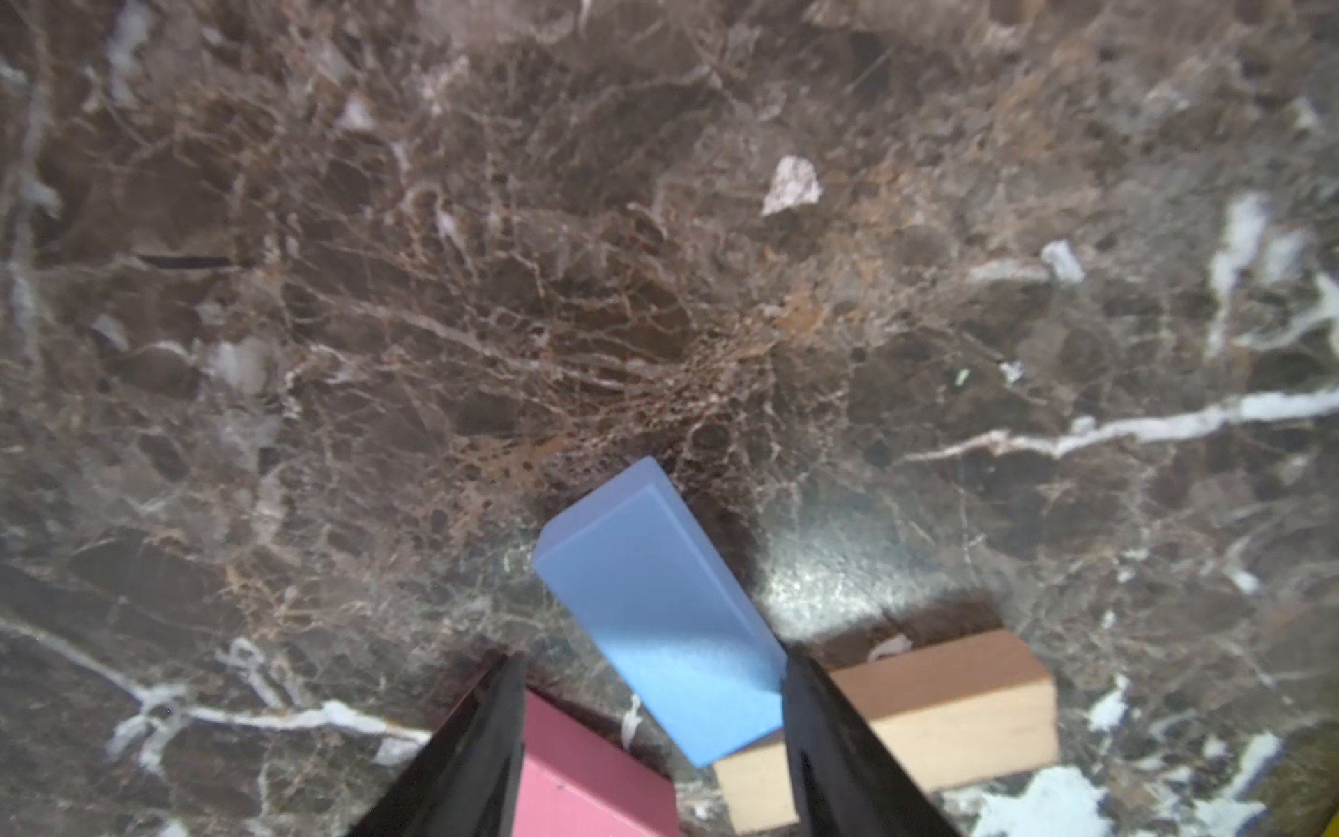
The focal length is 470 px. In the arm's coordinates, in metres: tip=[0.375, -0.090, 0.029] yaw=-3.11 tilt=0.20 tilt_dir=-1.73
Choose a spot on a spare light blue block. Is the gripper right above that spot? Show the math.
Spare light blue block: at (653, 609)
Going straight down, the gripper lands at: (655, 678)
Gap right in the image ≈ 0.000 m
Gap up in the image ≈ 0.016 m
Image right, in the arm's axes = (cos(yaw), sin(yaw)) = (cos(-3.11), sin(-3.11)) = (-1.000, -0.032)
Image up, in the arm's axes = (-sin(yaw), cos(yaw)) = (0.032, -1.000)
Move = gap right * image right + gap up * image up = 0.000 * (-1.000, -0.032) + 0.016 * (0.032, -1.000) = (0.001, -0.016) m
Goal = tip + move = (0.375, -0.090) + (0.001, -0.016) = (0.376, -0.106) m
Distance to move = sqrt(0.001^2 + (-0.016)^2) = 0.016 m
Lined up (within 0.02 m)? 0.016 < 0.02, so yes
